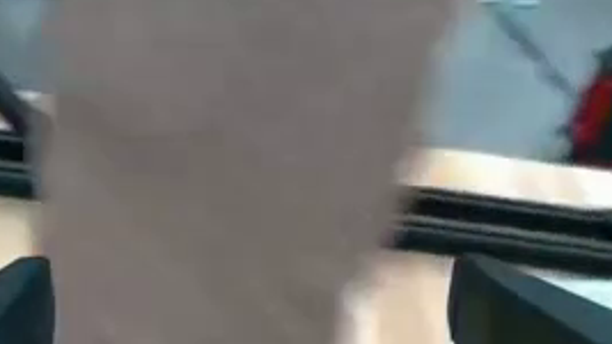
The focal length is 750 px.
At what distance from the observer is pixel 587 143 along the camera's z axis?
8.041 feet

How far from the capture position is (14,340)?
0.081 m

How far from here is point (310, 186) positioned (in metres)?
0.111

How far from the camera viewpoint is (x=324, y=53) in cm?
10.5

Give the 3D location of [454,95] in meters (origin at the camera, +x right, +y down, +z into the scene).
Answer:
(0.519, -0.276, 2.772)

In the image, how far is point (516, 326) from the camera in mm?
93

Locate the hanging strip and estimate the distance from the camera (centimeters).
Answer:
(234,108), 11.1 centimeters

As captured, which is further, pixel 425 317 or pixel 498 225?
pixel 498 225

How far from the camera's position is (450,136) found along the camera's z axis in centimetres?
250.5

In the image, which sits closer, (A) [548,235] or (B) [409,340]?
(B) [409,340]

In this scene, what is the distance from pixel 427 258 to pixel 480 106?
2.194 m

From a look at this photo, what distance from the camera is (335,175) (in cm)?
11.0

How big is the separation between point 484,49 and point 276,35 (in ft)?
10.660

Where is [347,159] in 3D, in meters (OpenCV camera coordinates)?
(0.005, -0.002, 0.109)

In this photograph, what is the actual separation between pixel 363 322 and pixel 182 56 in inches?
17.69

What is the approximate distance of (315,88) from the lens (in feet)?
0.349

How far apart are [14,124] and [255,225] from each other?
0.489m

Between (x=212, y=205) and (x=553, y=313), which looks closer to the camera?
(x=553, y=313)
